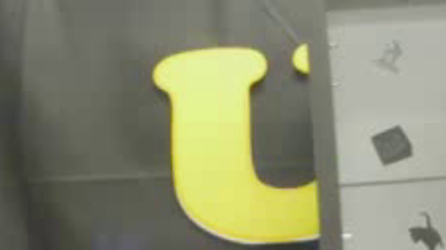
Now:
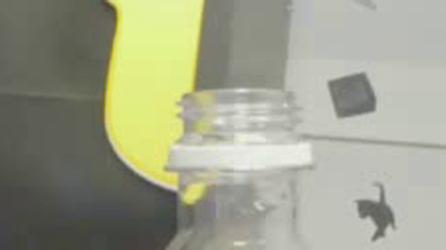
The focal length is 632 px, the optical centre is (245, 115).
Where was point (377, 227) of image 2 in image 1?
[428, 247]
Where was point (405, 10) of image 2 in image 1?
[423, 69]
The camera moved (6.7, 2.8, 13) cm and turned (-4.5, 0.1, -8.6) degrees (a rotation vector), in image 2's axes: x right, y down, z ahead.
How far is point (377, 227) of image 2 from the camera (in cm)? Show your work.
Same point in image 1: (428, 247)
Lens distortion: too large to triangulate
Depth ≈ 54.8 cm
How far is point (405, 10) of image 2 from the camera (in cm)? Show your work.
Same point in image 1: (423, 69)
Lens distortion: too large to triangulate
Depth ≈ 57.6 cm
